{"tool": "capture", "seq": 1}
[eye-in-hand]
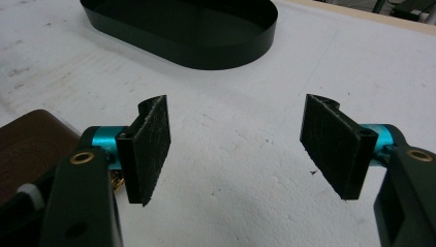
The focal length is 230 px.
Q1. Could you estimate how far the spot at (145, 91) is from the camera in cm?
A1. 22.9 cm

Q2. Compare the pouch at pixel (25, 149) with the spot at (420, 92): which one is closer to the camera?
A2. the pouch at pixel (25, 149)

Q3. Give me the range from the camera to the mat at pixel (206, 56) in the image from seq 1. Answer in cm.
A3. 23.3 cm

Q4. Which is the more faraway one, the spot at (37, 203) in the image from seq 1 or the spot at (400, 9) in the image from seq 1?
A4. the spot at (400, 9) in the image from seq 1

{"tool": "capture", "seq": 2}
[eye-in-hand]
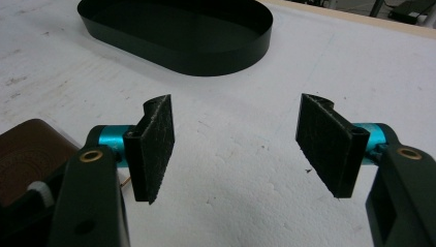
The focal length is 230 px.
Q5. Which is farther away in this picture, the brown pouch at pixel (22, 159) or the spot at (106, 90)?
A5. the spot at (106, 90)

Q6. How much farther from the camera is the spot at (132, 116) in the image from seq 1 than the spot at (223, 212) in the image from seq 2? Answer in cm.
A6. 5.7 cm

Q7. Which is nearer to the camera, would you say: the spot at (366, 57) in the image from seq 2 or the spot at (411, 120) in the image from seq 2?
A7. the spot at (411, 120) in the image from seq 2

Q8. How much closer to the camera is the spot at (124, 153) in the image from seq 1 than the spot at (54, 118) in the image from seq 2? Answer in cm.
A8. 14.2 cm

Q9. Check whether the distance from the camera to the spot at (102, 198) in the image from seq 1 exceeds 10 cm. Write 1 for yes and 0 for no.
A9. 0

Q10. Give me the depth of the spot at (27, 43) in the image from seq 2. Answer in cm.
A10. 31.6 cm

